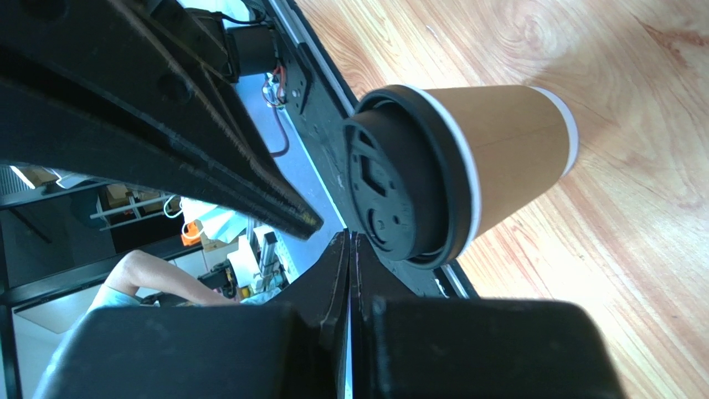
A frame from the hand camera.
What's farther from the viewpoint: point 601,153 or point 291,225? Point 601,153 is deeper.
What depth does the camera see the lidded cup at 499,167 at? Approximately 146 millimetres.
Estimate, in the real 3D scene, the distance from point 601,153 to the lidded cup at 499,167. Somewhere around 76 millimetres.
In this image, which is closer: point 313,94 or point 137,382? It looks like point 137,382 is nearer.
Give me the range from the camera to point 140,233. Around 4395 millimetres.
